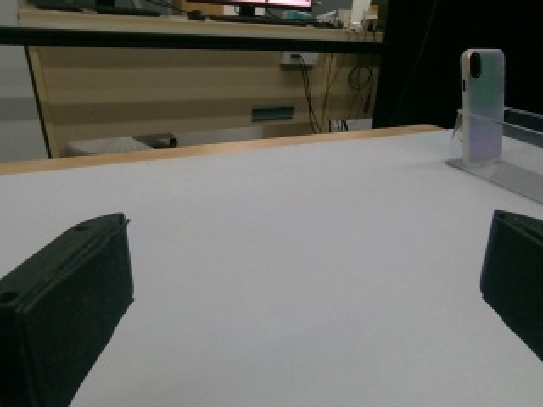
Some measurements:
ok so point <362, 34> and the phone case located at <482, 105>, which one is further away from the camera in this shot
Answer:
point <362, 34>
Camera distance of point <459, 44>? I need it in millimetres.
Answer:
about 1220 mm
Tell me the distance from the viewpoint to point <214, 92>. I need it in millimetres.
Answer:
about 1515 mm
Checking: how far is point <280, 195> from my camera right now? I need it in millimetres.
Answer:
about 380 mm
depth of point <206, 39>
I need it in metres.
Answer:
about 1.10 m
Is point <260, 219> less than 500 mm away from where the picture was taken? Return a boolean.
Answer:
true
